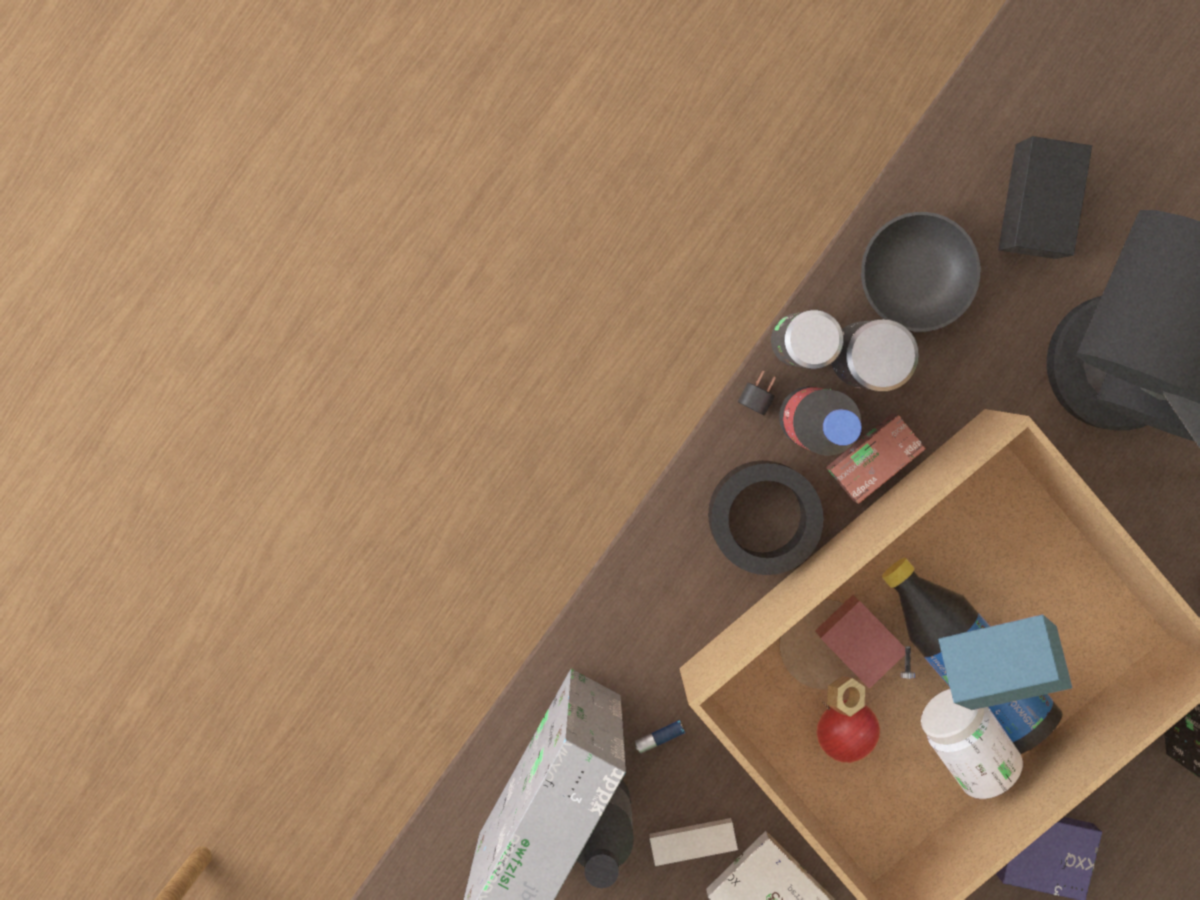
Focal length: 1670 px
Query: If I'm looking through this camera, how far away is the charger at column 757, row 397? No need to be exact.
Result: 1.6 m.
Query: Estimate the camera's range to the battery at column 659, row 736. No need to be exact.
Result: 1.7 m.
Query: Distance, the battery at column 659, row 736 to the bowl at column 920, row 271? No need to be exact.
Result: 0.5 m.
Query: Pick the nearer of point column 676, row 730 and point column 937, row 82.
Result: Point column 676, row 730.
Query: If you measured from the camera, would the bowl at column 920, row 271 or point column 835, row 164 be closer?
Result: The bowl at column 920, row 271.
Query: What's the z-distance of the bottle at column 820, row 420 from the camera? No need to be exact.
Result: 1.5 m.
